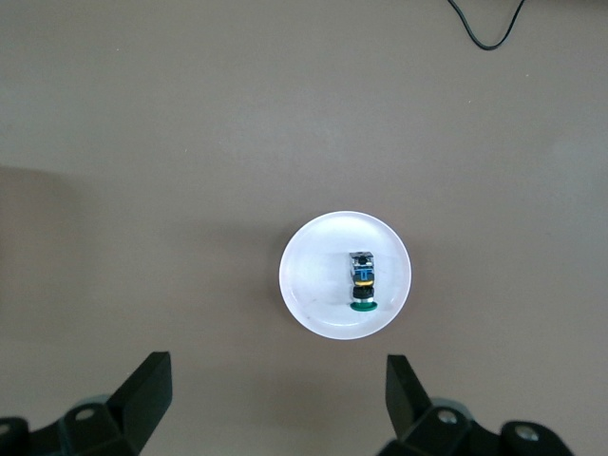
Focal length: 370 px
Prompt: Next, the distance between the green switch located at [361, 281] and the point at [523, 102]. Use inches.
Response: Roughly 13.1 inches in a straight line.

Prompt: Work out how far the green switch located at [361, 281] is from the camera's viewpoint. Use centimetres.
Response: Roughly 50.0 centimetres from the viewpoint.

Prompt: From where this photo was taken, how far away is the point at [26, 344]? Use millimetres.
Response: It's 556 millimetres away.

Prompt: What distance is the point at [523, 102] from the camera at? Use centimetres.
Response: Approximately 50.2 centimetres.

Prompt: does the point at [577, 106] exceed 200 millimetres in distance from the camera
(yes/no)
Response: Yes

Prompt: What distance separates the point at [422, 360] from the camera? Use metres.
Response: Roughly 0.552 metres.

